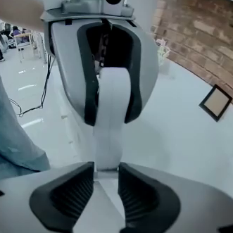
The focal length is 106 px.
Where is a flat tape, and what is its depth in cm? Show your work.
Position in the image: (105, 155)
Edges: (96, 117), (124, 121)
Span in the image = sqrt((124 - 96)^2 + (121 - 117)^2) = 28 px
Real span: about 2.3 cm
Distance from the camera = focal length * real span / span in the image = 106 * 2.3 / 28 = 8.7 cm
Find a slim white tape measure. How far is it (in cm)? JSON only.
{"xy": [111, 96], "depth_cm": 7.4}
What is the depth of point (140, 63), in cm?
9.3
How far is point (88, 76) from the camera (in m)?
0.08
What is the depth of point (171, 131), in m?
0.28
